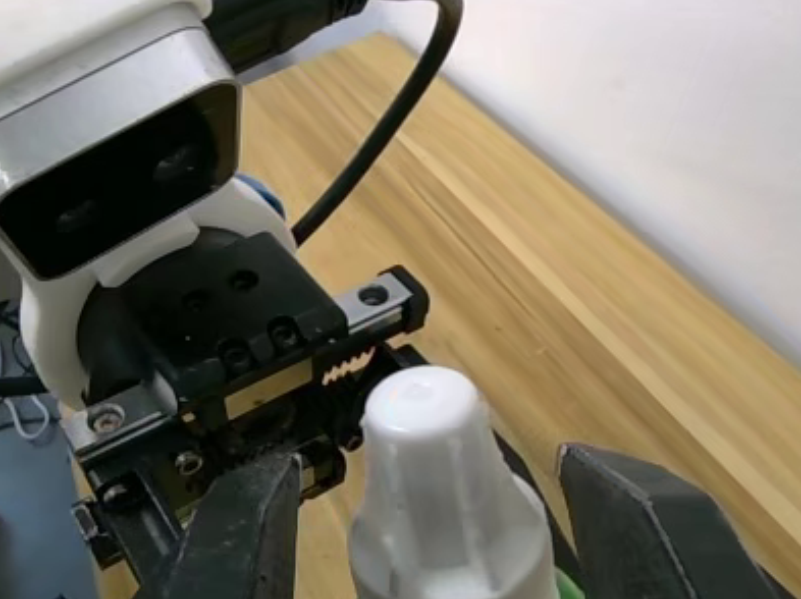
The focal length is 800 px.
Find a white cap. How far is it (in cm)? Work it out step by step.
Pixel: (453, 569)
Edge pixels: (350, 550), (545, 515)
Span in pixels = √((545 - 350)² + (550 - 515)²) = 198 px
Physical span ≈ 2.5 cm
Distance from the camera = focal length × physical span / span in pixels = 800 × 2.5 / 198 = 10.1 cm
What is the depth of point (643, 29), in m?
0.330
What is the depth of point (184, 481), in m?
0.146
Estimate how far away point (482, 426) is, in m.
0.088
